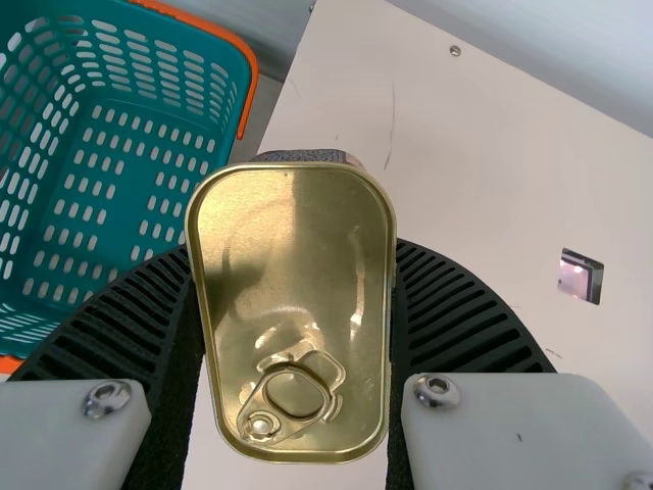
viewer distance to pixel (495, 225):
44.4 cm.
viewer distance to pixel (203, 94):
54.3 cm.
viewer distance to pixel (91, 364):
8.2 cm.
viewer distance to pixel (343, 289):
11.0 cm.
